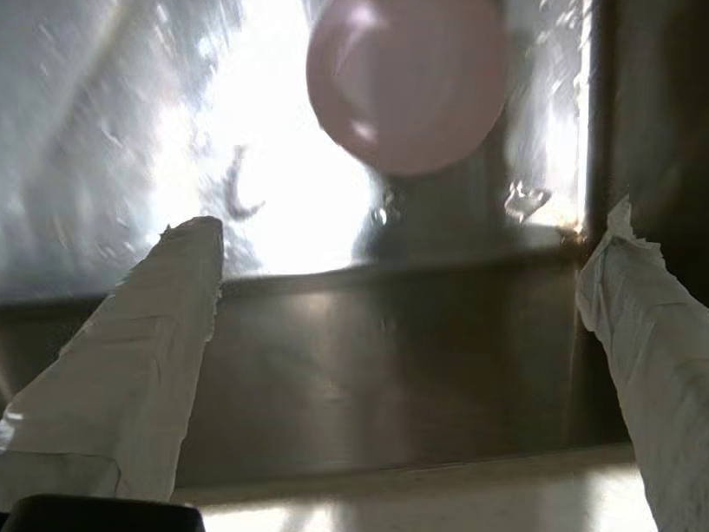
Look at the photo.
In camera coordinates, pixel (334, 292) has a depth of 39.1 centimeters.
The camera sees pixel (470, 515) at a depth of 22.5 centimeters.
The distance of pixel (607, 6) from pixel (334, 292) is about 25.1 centimeters.
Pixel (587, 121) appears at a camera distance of 37.2 centimeters.
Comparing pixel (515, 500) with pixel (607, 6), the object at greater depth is pixel (607, 6).
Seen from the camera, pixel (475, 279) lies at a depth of 38.8 centimeters.
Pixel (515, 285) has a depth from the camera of 37.6 centimeters.
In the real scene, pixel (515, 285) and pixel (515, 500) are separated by 17.8 centimeters, point to point.
